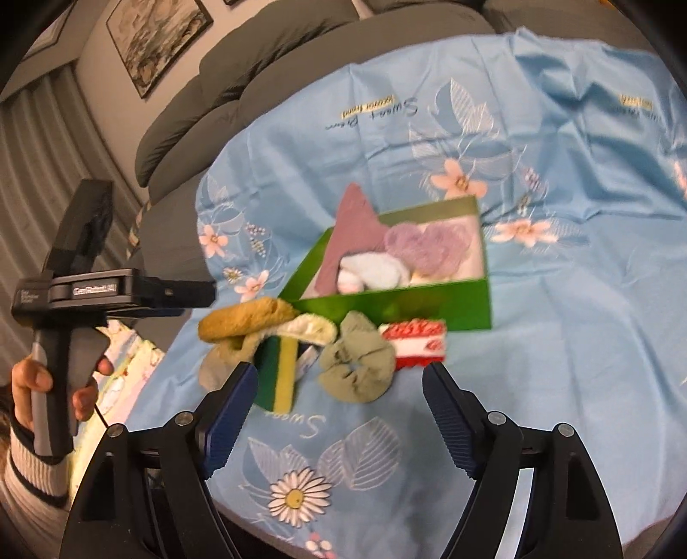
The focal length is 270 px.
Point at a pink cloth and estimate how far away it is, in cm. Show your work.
Position in the image: (352, 228)
Endpoints: (330, 237), (377, 251)
Apparent span = sqrt((377 - 330)^2 + (251 - 237)^2) = 49 px
Real span ≈ 6.0 cm
Distance from the camera = focal length * real span / apparent span = 270 * 6.0 / 49 = 33.1 cm
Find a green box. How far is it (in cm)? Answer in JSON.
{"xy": [395, 305], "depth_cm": 27.3}
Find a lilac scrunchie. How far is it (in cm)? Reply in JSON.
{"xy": [430, 245], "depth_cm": 29.9}
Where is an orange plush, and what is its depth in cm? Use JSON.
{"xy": [245, 320], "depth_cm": 25.8}
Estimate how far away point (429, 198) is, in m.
0.40
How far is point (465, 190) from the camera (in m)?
0.36
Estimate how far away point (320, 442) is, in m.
0.24
